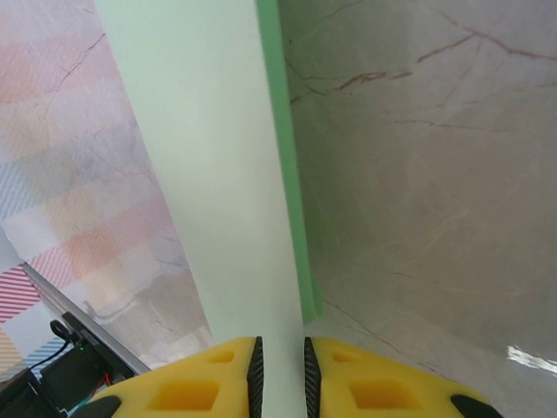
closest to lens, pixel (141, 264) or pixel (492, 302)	pixel (492, 302)
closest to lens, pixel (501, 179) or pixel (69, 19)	pixel (501, 179)
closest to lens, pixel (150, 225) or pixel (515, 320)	pixel (515, 320)
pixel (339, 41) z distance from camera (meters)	0.077
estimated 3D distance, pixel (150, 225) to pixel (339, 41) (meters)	0.141
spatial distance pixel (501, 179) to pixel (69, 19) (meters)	0.161
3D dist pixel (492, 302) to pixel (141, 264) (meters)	0.194
